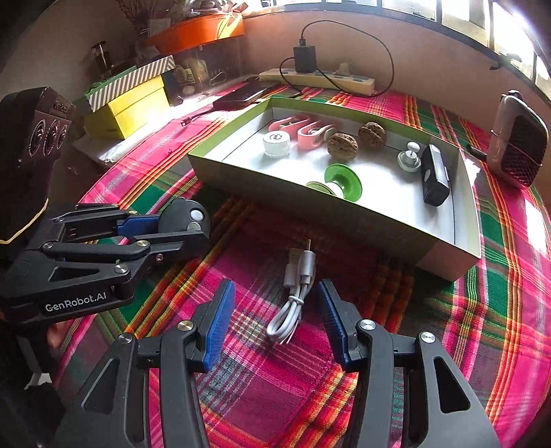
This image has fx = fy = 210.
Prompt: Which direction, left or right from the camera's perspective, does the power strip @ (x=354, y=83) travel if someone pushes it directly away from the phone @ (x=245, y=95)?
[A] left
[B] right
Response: B

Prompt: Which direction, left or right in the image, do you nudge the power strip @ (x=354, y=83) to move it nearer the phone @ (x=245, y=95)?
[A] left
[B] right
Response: A

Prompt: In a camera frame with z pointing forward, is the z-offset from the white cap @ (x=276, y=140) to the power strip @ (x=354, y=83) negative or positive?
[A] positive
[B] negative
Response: A

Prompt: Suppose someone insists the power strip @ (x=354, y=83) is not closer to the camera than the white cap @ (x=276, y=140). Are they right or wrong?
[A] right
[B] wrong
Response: A

